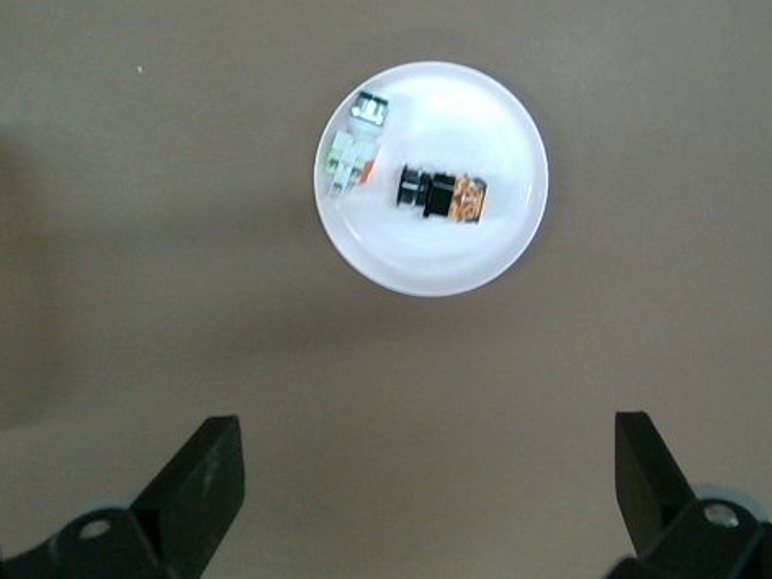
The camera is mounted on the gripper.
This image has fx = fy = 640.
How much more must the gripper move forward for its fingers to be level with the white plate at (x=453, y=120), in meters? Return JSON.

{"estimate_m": 0.357}

